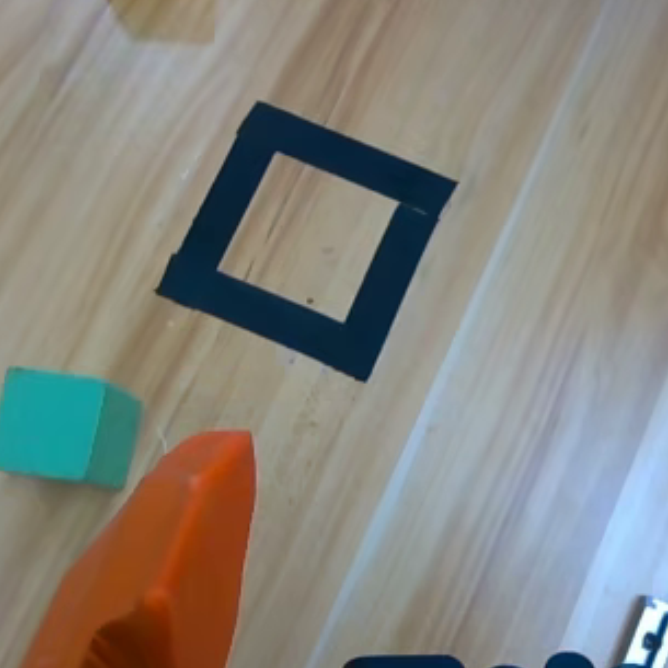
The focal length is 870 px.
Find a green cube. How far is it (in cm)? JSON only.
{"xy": [62, 425], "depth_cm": 33.0}
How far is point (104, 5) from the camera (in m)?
0.41
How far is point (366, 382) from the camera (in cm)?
37.5
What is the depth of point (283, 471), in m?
0.37
